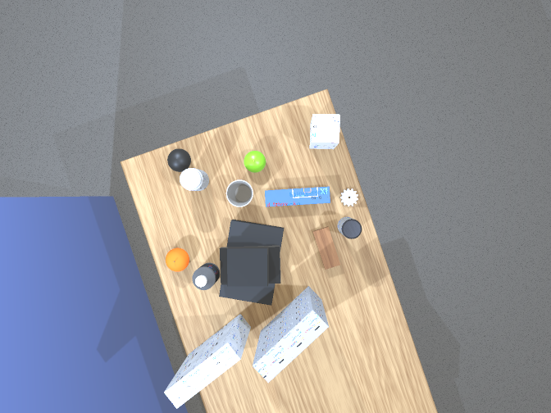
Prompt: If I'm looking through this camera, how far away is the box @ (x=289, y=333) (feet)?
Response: I'd estimate 3.8 ft.

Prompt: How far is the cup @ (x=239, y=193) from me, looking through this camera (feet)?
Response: Roughly 4.7 ft.

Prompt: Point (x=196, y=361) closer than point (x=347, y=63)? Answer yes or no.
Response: Yes.

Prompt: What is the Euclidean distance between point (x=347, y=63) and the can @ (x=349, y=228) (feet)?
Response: About 4.0 ft, straight-line.

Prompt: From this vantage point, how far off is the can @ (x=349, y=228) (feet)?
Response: Roughly 4.3 ft.

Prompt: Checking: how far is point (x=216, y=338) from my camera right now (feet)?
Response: 4.5 ft or so.

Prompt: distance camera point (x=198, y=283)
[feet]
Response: Around 4.3 ft.

